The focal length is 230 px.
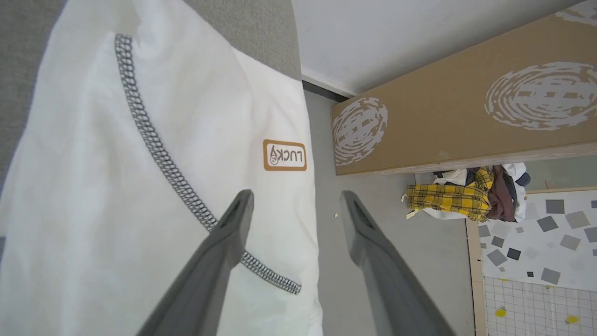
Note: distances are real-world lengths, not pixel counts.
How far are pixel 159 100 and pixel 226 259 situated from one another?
11.3 centimetres

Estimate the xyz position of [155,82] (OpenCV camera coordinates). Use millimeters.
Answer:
(-87, -52, 137)

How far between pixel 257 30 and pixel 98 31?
0.13 metres

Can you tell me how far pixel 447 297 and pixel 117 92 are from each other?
1397 mm

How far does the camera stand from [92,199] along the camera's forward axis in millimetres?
110

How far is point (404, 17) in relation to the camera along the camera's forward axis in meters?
0.46

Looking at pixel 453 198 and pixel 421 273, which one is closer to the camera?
pixel 453 198

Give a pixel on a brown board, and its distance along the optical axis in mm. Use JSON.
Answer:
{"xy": [466, 117], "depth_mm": 494}

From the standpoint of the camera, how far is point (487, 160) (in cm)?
52.1

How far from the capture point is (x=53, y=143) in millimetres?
102

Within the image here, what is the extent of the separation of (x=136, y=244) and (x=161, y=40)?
12.3cm

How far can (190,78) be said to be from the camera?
15.1 centimetres

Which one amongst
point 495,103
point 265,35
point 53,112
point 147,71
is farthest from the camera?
point 495,103

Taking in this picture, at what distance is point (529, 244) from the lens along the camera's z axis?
40.94 inches

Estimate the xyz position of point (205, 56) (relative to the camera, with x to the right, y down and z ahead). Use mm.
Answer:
(-66, -79, 160)

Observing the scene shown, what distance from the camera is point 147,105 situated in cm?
13.3

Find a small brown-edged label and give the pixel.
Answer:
(284, 155)

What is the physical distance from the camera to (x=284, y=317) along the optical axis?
0.16 meters

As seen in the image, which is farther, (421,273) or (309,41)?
(421,273)
